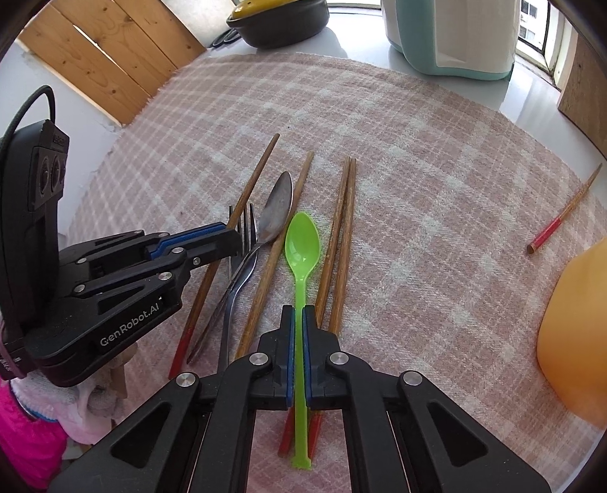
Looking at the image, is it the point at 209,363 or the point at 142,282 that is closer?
the point at 142,282

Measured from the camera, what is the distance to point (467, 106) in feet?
0.49

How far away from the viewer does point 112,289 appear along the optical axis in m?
0.08

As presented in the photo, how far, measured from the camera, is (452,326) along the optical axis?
0.374 feet

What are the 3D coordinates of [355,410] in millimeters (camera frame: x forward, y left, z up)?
(51, -14, -44)

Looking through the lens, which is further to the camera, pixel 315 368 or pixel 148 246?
pixel 148 246

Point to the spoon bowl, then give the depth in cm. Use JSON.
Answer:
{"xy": [301, 241], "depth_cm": 15.3}

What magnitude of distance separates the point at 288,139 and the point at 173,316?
0.18 meters

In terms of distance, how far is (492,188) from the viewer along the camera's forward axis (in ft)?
0.41

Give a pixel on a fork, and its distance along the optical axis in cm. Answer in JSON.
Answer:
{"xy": [245, 223], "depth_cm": 17.6}

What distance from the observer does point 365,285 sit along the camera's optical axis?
139mm

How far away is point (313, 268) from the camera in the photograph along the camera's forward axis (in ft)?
0.49

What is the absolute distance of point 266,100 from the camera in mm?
222

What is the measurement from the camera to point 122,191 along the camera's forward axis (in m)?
0.27

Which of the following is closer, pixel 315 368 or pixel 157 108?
pixel 315 368

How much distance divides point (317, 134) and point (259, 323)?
0.16 metres

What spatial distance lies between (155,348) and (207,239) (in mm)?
131

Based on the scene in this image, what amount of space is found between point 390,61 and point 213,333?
32.4 centimetres

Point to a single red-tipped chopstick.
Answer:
[563, 215]

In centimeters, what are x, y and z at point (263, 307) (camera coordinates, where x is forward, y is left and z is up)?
(15.4, 2.7, -4.1)
